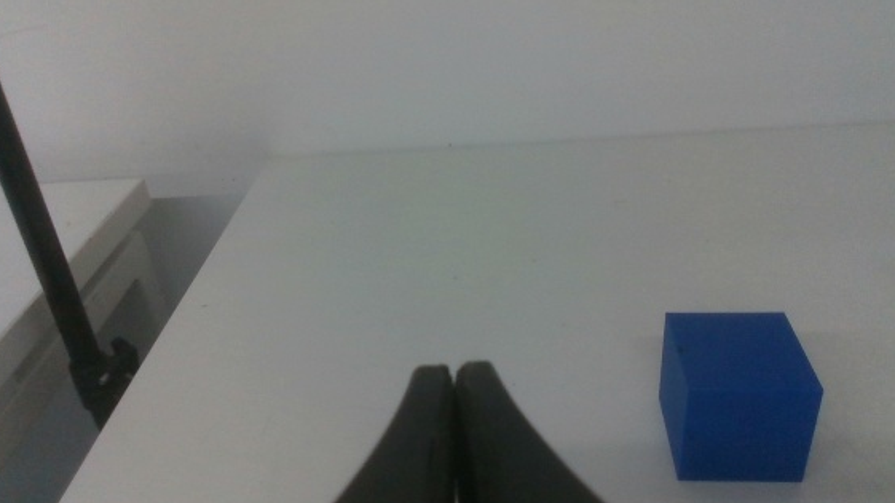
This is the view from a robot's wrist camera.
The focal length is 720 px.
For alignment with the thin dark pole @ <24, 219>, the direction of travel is left.
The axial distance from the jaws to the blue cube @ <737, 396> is 0.14 m.
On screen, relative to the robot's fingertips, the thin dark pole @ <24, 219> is higher.
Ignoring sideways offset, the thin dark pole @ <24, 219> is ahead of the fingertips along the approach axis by 0.29 m.
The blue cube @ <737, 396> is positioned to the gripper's right.
